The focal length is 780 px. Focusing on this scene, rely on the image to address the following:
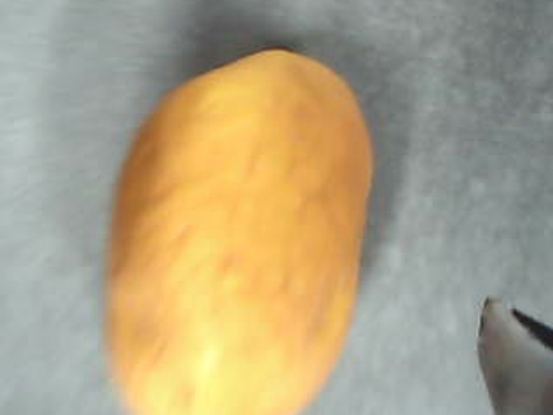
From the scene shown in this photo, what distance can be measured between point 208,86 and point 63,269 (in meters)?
0.079

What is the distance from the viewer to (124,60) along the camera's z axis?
0.704ft

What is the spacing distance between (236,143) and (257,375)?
0.047 meters

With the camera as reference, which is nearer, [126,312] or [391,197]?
[126,312]

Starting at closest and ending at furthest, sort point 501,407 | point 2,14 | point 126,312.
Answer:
point 501,407 < point 126,312 < point 2,14

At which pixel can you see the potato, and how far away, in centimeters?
[238,248], 15.6 centimeters

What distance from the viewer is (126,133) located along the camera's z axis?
216 millimetres

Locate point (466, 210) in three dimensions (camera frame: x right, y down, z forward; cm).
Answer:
(5.1, 0.1, 21.7)

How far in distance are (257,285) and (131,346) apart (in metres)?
0.030

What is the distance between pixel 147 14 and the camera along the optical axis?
0.214 metres

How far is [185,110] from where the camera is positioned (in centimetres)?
16.7

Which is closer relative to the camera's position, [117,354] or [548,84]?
[117,354]

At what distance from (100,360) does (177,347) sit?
7.2 centimetres

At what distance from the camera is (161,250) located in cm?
15.8

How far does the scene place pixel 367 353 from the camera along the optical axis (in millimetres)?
219

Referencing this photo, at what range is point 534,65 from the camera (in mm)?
215

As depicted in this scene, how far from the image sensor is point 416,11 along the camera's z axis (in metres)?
0.214

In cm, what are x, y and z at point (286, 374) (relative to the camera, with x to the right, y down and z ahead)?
(0.2, 3.4, 16.2)
